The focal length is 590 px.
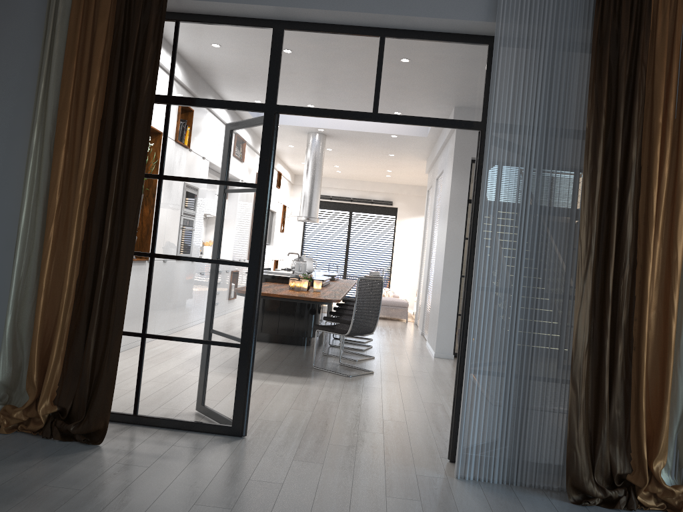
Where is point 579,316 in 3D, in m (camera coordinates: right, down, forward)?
(1.32, 0.42, 3.26)

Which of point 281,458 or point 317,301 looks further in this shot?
point 317,301

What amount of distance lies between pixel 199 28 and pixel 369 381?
12.0ft

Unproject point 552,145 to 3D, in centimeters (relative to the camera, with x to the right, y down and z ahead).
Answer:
(124, -56, 346)

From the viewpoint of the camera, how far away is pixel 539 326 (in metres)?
3.44

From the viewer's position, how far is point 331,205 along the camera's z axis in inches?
651

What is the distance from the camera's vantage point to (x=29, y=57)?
371 centimetres

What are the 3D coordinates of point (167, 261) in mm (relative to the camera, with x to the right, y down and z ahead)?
(-1130, 133, 3847)

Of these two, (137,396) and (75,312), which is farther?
(137,396)

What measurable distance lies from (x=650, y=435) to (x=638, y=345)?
50 centimetres

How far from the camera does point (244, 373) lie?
3.78 metres

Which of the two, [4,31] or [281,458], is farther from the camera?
[4,31]

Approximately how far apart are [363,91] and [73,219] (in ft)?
6.39

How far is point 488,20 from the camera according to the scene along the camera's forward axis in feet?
11.7

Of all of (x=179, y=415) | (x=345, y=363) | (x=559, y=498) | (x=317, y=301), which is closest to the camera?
(x=559, y=498)

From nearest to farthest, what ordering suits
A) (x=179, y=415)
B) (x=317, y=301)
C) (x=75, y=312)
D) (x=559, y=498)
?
1. (x=559, y=498)
2. (x=75, y=312)
3. (x=179, y=415)
4. (x=317, y=301)

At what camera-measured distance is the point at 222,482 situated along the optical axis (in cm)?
303

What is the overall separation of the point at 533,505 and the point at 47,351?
2912 millimetres

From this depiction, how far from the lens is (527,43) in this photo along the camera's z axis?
11.5 ft

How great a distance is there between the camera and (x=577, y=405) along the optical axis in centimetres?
322

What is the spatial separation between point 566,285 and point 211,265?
2192 mm

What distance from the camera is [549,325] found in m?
3.43

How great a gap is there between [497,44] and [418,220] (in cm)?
1281
